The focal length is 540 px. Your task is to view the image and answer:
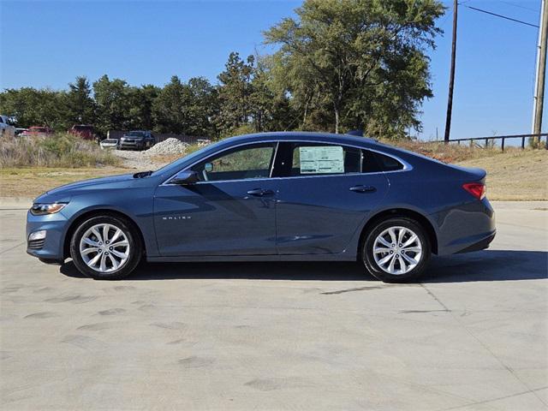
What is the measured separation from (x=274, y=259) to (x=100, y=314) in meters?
1.94

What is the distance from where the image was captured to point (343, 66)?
46438 mm

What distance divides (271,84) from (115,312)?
1709 inches

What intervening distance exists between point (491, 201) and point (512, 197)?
139 centimetres

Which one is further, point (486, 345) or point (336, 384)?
point (486, 345)

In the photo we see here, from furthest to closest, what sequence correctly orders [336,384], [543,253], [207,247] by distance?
[543,253] → [207,247] → [336,384]

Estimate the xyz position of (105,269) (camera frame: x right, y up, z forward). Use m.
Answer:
(-1.85, -0.70, 5.90)

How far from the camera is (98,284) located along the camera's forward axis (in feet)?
19.0

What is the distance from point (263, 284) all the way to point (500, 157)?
22019 millimetres

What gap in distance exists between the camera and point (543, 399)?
3332 mm

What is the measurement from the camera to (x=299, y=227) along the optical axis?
5.78m

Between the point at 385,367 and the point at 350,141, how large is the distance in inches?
116

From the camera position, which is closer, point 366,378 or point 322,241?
point 366,378

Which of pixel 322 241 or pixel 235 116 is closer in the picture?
pixel 322 241

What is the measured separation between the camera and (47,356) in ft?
12.8

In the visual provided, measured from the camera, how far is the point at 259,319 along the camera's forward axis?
4.70m

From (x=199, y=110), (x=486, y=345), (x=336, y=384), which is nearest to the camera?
(x=336, y=384)

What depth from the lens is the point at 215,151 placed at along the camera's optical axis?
19.5 ft

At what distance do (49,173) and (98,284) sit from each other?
15.3 meters

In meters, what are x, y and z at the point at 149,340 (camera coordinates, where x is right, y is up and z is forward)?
(-0.98, -1.06, 4.21)

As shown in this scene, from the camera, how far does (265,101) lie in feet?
170

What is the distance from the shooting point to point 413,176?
5.89 metres

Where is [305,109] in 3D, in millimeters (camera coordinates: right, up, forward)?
(2948, 9088, 50531)
